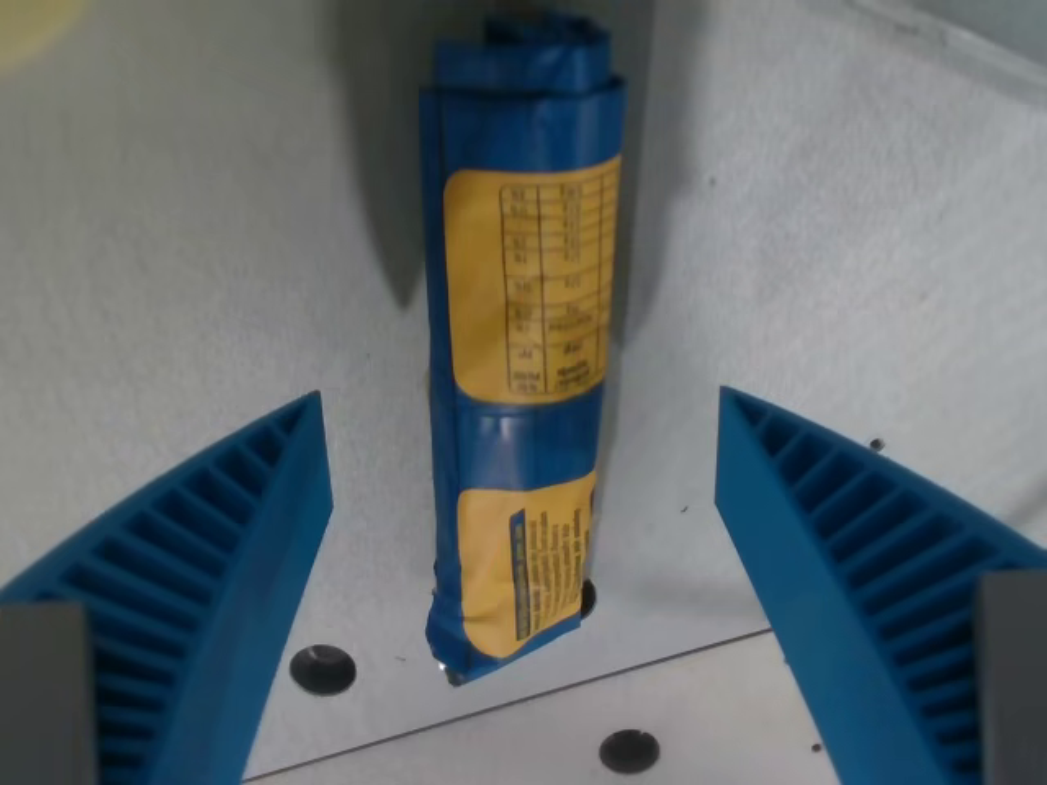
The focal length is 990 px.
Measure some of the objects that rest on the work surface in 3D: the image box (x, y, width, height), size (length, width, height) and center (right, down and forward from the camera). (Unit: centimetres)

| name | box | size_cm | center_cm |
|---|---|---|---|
| blue rolled plastic package | [420, 13, 205, 667] | [15.0, 3.8, 2.9] | [-0.2, -0.3, 22.1] |

